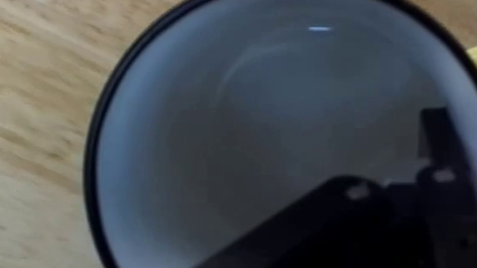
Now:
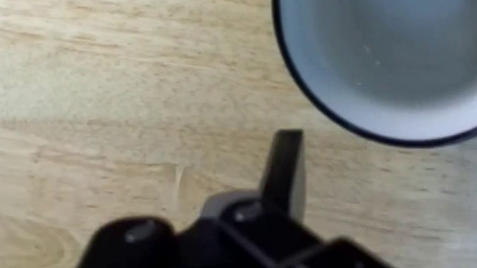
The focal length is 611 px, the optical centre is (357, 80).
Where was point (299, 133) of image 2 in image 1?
on the gripper
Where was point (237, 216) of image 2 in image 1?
on the gripper
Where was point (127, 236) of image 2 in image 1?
on the gripper
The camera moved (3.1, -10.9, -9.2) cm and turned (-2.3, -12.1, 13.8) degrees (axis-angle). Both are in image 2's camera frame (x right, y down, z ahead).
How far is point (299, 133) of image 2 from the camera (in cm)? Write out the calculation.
Same point in image 1: it moves with the camera, so can't triangulate
Depth by eye: about 14.8 cm
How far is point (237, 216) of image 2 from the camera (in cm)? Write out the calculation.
Same point in image 1: it moves with the camera, so can't triangulate
Depth by eye: about 11.2 cm
